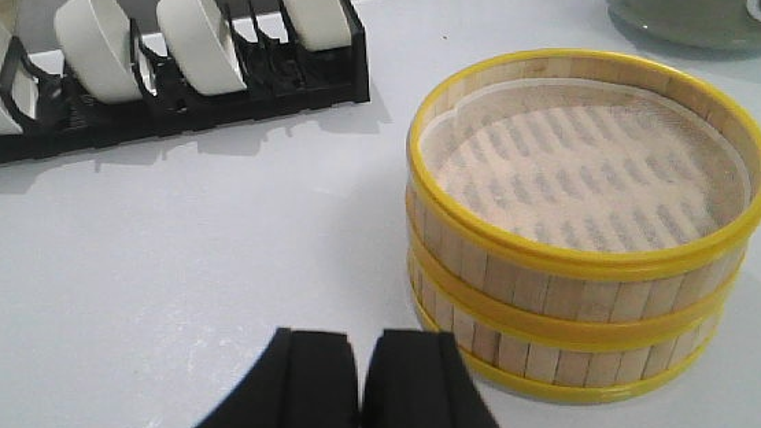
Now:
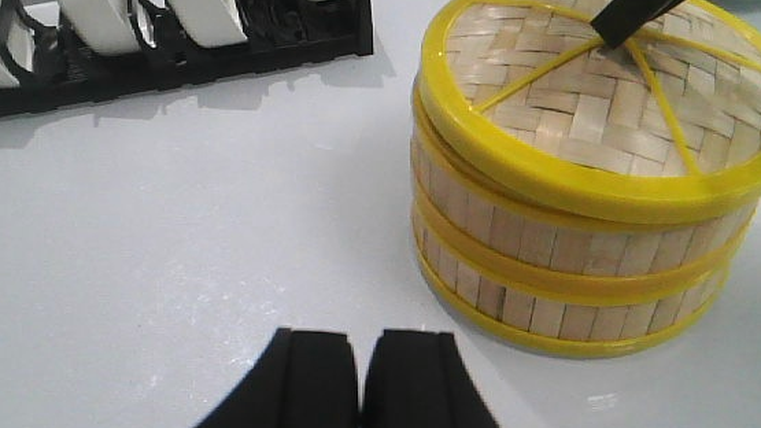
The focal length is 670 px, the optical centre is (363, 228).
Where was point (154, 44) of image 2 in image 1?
[155, 92]
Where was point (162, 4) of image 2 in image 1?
[164, 53]
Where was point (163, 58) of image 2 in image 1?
[164, 105]
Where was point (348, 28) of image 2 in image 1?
[346, 76]
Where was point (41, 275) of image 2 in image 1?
[40, 320]
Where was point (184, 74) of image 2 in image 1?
[184, 121]
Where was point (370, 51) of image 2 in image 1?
[367, 98]
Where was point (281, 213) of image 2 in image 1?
[279, 257]
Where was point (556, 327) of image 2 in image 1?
[551, 372]
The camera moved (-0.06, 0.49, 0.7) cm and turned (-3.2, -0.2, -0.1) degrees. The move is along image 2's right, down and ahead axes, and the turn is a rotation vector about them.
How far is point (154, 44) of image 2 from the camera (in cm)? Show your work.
Same point in image 1: (155, 92)
Lens distortion: small
Without the rotation = (155, 92) rotated by (3.2, 0.2, 0.1) degrees = (155, 52)
Shift in y = 52 - 44 = 8 px, too small to triangulate
Depth: about 63.6 cm
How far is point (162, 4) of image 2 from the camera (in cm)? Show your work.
Same point in image 1: (164, 53)
Lens distortion: small
Without the rotation = (164, 53) rotated by (3.2, 0.2, 0.1) degrees = (164, 12)
Shift in y = 12 - 4 = 8 px, too small to triangulate
Depth: about 76.4 cm
